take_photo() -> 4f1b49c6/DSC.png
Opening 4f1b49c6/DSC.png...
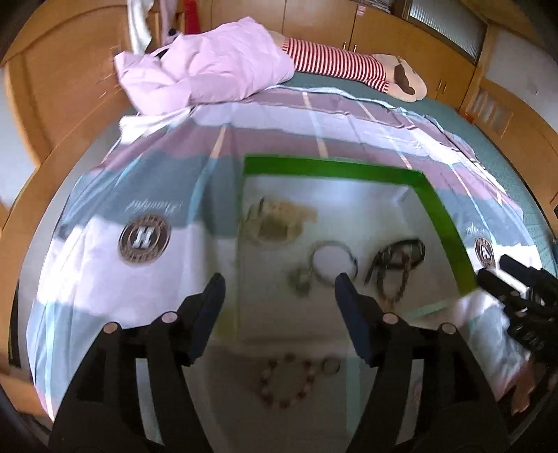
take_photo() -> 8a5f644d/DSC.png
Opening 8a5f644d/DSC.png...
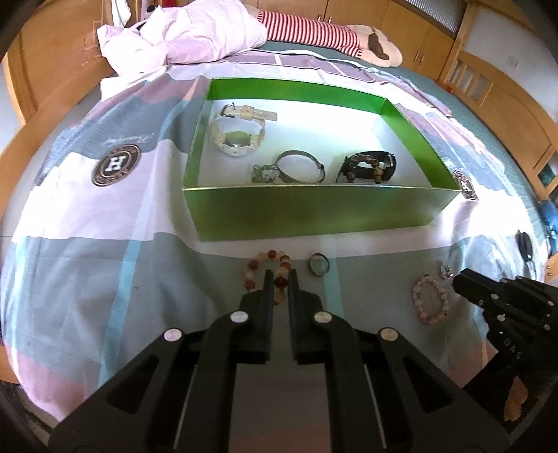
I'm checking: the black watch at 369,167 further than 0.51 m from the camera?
no
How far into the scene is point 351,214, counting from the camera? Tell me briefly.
0.176 m.
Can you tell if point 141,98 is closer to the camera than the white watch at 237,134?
no
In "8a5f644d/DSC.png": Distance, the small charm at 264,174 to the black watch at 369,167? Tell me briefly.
Looks like 0.132 m.
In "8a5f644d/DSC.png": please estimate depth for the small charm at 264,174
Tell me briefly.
Depth: 0.224 m.
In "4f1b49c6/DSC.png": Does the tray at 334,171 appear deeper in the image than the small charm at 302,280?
yes
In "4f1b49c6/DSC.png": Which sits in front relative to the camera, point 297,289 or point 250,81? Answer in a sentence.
Point 297,289 is closer to the camera.
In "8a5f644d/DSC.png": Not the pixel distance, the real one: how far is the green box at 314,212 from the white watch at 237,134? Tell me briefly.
Best guess: 0.148 m.
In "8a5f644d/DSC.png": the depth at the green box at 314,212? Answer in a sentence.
Its depth is about 0.165 m.
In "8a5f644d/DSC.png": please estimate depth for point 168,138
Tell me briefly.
0.230 m or so.
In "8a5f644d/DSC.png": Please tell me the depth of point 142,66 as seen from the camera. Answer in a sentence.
The camera is 0.316 m from point 142,66.
